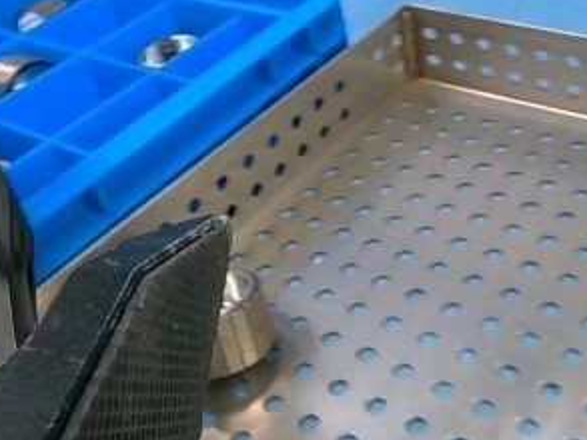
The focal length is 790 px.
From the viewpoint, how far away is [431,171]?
32.7cm

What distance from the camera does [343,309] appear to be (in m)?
0.279

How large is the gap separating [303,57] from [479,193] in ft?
0.320

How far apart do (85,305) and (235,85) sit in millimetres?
246

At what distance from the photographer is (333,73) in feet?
1.111

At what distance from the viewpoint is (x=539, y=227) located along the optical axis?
0.288 m

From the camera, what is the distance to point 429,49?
369 millimetres

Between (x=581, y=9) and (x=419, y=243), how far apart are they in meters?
0.205

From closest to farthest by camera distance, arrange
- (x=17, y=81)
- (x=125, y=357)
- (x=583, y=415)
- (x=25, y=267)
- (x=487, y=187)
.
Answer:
(x=125, y=357) < (x=25, y=267) < (x=583, y=415) < (x=487, y=187) < (x=17, y=81)

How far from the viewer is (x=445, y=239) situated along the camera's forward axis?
0.965 feet

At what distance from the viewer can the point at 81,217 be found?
278 millimetres

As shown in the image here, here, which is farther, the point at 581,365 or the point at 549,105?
the point at 549,105

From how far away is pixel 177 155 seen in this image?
11.83 inches

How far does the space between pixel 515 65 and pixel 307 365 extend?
17.0 centimetres

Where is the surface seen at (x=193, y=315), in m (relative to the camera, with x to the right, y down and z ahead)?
(-0.011, 0.010, 0.091)

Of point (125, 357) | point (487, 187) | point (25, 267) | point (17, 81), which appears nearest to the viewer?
point (125, 357)

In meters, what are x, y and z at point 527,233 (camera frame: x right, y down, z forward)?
(0.087, 0.005, 0.288)

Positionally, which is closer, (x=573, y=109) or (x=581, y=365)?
(x=581, y=365)

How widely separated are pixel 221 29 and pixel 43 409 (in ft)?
1.095

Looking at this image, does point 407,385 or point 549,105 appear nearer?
point 407,385

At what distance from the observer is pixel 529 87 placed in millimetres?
346

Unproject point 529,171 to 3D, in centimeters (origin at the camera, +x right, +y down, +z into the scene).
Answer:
(9.6, -2.0, 31.4)
